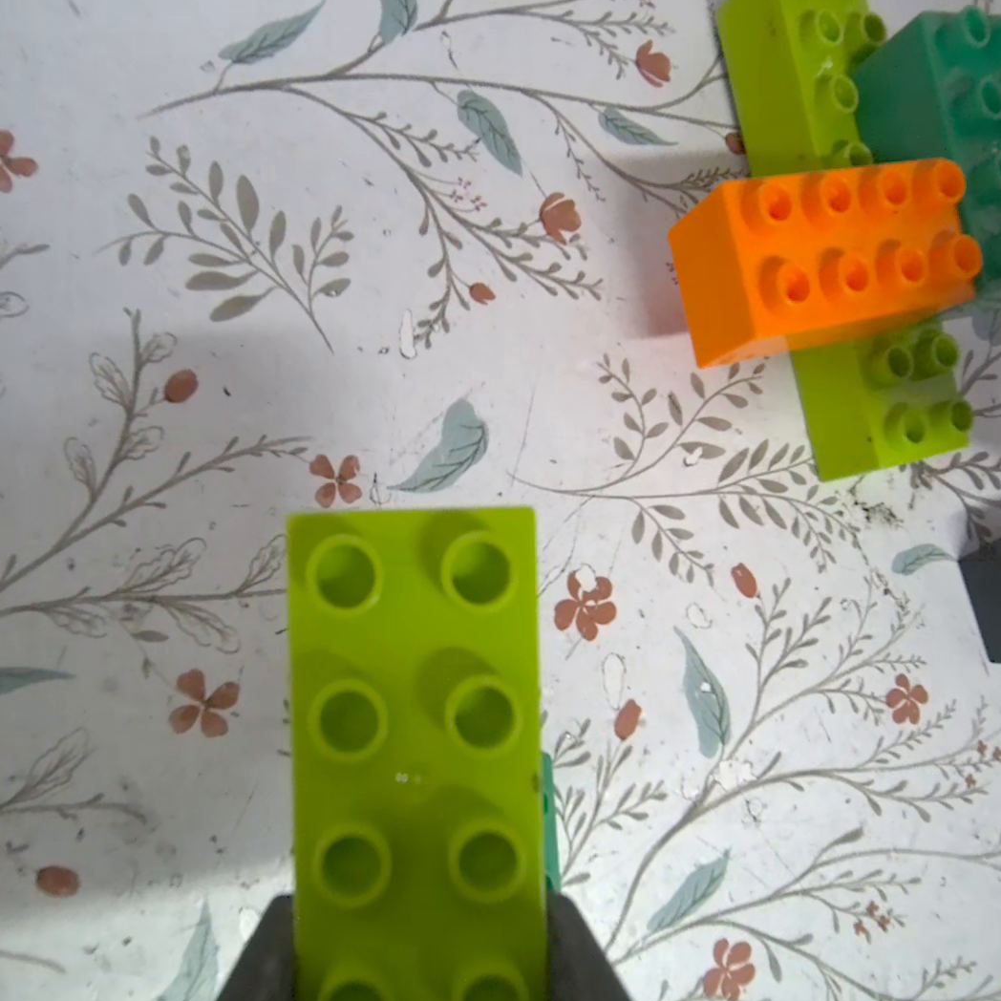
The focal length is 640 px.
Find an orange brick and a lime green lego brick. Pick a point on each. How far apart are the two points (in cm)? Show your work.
Orange brick: at (814, 257), depth ≈ 13.7 cm
Lime green lego brick: at (413, 587), depth ≈ 7.5 cm
Gap across the image ≈ 10.6 cm
Depth gap = 13.7 - 7.5 = 6.2 cm
Total distance = √(gap across the image² + depth gap²) = √(10.6² + 6.2²) = 12.3 cm
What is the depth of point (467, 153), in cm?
15.8
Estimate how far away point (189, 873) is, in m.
0.133
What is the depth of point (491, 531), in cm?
7.5
